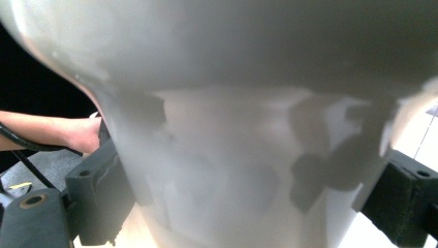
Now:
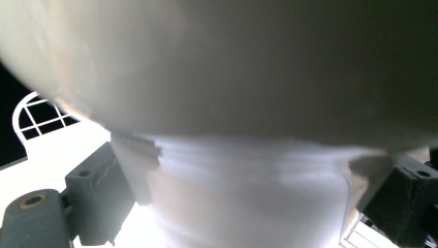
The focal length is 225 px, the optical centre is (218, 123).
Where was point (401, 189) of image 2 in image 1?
on the gripper
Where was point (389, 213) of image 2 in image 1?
on the gripper
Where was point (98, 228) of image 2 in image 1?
moved
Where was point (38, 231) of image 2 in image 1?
on the gripper
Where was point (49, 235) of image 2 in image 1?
on the gripper
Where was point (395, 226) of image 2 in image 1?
on the gripper
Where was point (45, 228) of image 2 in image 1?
on the gripper
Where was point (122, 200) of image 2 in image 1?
on the gripper
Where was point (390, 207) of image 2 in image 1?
on the gripper
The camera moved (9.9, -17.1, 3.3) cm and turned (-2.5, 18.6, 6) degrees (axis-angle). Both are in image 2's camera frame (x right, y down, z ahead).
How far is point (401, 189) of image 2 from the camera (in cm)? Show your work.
Same point in image 1: it moves with the camera, so can't triangulate
Estimated depth ≈ 6.6 cm
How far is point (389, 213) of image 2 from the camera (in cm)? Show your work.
Same point in image 1: it moves with the camera, so can't triangulate
Estimated depth ≈ 6.9 cm
